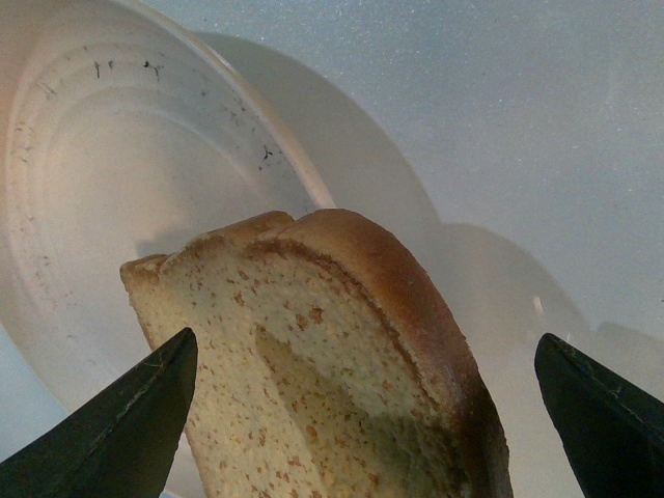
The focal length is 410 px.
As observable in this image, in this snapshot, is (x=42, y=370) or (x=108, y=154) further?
(x=42, y=370)

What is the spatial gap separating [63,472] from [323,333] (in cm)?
5.2

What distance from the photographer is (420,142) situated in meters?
0.131

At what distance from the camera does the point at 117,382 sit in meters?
0.079

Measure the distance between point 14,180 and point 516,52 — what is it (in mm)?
224

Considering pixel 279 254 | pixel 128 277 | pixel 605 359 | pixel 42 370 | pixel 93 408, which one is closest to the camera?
pixel 93 408

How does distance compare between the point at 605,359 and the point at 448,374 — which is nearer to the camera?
the point at 448,374

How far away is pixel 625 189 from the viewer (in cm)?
11.1

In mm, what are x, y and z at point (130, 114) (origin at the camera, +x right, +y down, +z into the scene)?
(-82, -56, 166)

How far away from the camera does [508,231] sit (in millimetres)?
128

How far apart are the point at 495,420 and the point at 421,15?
11.0cm

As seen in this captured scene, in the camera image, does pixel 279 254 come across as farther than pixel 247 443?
No

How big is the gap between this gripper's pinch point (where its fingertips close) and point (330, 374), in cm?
1.1

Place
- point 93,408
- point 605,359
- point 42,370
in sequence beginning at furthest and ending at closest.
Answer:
point 42,370 → point 605,359 → point 93,408

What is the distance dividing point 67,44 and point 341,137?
11.3 cm

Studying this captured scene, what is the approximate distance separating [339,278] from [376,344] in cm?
1.5

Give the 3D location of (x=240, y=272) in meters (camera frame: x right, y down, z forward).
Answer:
(-0.024, 0.005, 0.110)

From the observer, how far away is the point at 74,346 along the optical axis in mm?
228

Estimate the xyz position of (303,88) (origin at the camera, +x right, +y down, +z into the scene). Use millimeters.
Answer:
(-10, -57, 142)

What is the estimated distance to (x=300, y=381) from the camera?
10.7cm

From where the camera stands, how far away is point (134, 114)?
16.5 centimetres

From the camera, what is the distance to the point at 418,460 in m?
0.084

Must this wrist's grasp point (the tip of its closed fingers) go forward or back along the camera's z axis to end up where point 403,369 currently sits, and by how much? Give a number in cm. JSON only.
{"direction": "back", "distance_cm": 2.2}

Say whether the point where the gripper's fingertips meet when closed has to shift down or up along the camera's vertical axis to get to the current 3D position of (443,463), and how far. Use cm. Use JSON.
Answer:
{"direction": "down", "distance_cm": 1.8}

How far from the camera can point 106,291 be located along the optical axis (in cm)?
21.2

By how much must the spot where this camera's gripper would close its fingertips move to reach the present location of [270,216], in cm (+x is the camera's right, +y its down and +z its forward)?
(-2.6, -3.3, 2.2)

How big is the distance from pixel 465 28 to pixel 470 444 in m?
0.108
